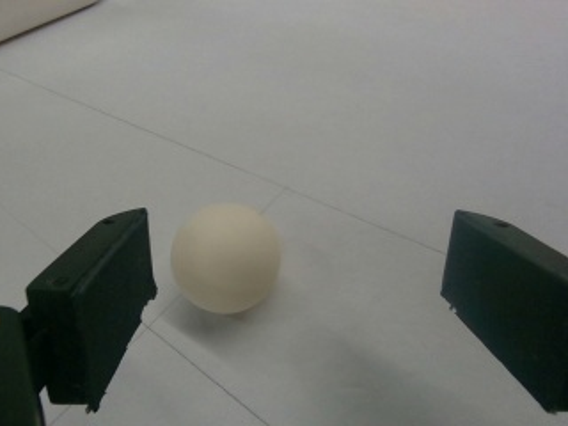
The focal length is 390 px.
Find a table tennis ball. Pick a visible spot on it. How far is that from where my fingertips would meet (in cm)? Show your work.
Where the fingertips would meet: pixel (292, 235), depth: about 11.2 cm
Table tennis ball: pixel (224, 247), depth: about 12.5 cm
Forward = object depth - fingertip depth = 12.5 - 11.2 = 1.3 cm
Right of the fingertips: about -2.1 cm
Down from the fingertips: about 0.5 cm
Distance = sqrt(forward^2 + right^2 + down^2) = sqrt(1.3^2 + (-2.1)^2 + 0.5^2) = 2.5 cm
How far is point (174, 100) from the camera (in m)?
0.273
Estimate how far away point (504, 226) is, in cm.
8.5
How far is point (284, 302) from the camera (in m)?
0.150
